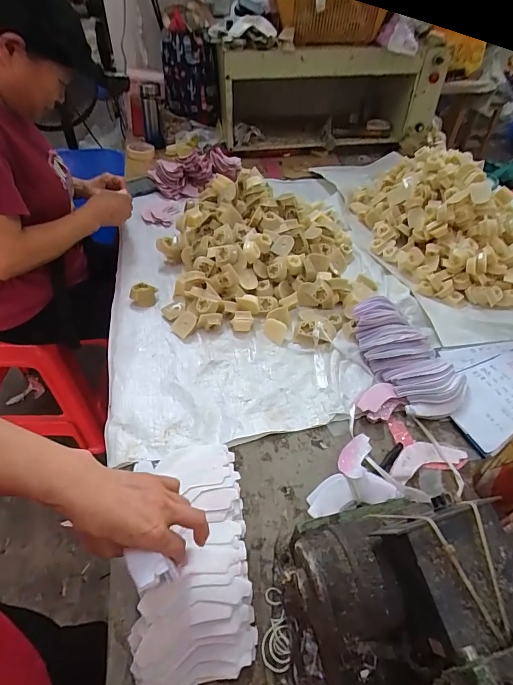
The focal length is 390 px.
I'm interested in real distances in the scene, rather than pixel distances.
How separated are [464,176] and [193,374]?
0.800 m

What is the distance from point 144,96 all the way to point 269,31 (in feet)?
1.495

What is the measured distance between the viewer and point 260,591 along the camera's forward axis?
458 mm

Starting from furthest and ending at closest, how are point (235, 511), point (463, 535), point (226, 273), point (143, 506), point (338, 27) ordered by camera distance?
point (338, 27)
point (226, 273)
point (235, 511)
point (143, 506)
point (463, 535)

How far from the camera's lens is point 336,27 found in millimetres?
1270

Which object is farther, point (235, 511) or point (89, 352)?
point (89, 352)

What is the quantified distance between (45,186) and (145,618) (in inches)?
30.25

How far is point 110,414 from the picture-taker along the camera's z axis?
61.8 centimetres

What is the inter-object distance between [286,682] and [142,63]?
1752 mm

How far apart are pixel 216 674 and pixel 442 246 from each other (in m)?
0.915

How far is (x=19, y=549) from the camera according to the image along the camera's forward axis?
1.109 meters

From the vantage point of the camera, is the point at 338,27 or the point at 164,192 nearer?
the point at 164,192

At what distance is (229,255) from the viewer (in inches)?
30.98

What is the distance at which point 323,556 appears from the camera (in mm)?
343

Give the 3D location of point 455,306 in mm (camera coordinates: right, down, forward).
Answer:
(442, -79, 859)

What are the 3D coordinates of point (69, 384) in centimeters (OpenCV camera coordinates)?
(-51.2, 11.6, 105.3)

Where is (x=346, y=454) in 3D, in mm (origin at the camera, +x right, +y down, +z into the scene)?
(135, 168, 578)

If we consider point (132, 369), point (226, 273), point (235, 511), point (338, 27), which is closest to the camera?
point (235, 511)

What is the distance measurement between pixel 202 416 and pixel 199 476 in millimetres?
121

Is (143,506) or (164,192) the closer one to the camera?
(143,506)

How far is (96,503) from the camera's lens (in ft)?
1.066

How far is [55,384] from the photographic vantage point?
104.7cm

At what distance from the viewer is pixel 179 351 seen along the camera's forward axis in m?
0.722
